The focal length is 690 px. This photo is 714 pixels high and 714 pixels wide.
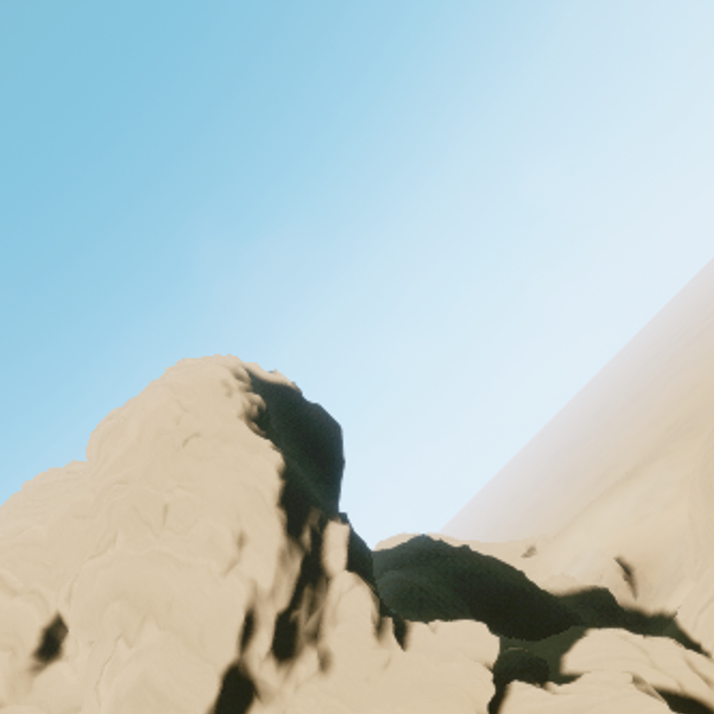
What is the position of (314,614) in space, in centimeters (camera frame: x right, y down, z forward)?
(-198, 1043, 2824)

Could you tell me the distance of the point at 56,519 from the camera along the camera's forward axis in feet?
108

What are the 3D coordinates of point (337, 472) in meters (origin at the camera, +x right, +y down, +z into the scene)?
(-1.37, 6.33, 37.73)

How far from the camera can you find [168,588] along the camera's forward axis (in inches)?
1051

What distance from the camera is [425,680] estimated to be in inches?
1070

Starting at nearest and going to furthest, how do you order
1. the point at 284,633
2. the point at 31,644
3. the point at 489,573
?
the point at 284,633 → the point at 31,644 → the point at 489,573

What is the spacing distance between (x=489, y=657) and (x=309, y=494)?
9.49m

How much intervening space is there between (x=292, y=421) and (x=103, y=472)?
10709mm

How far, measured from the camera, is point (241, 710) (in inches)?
1018

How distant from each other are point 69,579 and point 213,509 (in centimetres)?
803

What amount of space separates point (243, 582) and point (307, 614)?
3090 millimetres

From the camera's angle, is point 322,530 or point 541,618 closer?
point 322,530

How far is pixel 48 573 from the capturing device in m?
31.1

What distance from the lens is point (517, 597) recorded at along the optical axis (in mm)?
57034

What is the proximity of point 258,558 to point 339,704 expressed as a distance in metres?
6.07

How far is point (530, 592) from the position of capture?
57.5 m

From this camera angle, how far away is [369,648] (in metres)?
28.1

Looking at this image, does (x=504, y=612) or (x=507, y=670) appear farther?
(x=504, y=612)

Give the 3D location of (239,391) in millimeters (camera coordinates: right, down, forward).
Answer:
(-6217, 1787, 34340)

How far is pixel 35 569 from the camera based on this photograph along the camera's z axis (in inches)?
1230

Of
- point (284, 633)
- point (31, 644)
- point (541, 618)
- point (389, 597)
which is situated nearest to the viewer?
point (284, 633)

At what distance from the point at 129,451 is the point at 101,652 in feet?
31.6
